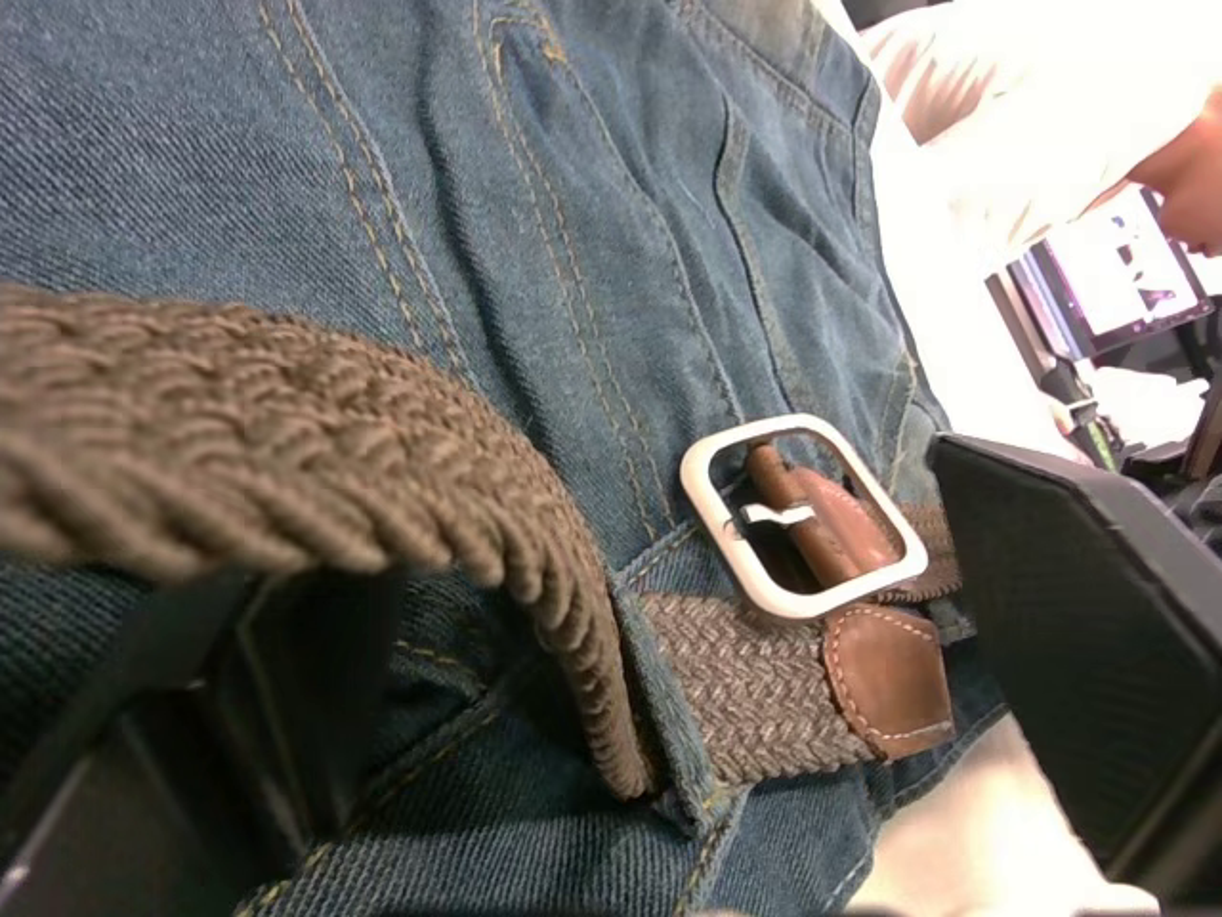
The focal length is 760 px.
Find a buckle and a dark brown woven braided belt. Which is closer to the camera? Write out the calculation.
Buckle: pixel (766, 593), depth ≈ 14.0 cm
Dark brown woven braided belt: pixel (184, 438), depth ≈ 4.6 cm
Compare the depths: 4.6 < 14.0
Closer to the camera: dark brown woven braided belt
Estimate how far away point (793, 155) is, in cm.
33.7
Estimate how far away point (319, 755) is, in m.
0.069
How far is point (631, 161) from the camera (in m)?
0.210
